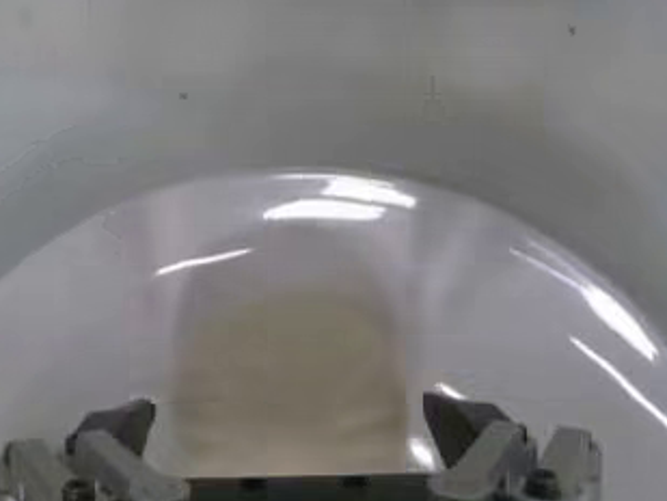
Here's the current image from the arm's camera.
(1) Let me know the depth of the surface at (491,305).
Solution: 260 millimetres.
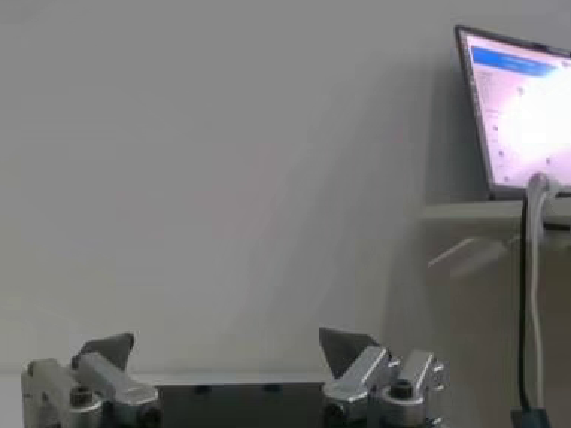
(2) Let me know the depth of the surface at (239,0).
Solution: 669 millimetres.
